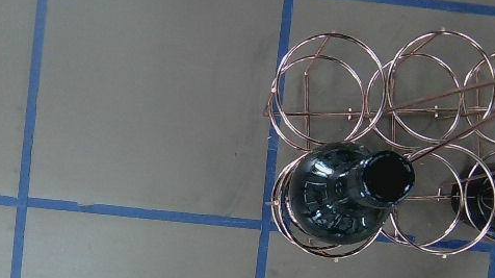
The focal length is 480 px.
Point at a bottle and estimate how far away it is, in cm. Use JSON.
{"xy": [366, 192], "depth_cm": 23.1}
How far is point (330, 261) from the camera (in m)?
0.485
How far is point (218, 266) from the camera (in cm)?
48.3
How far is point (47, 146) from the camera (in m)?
0.477
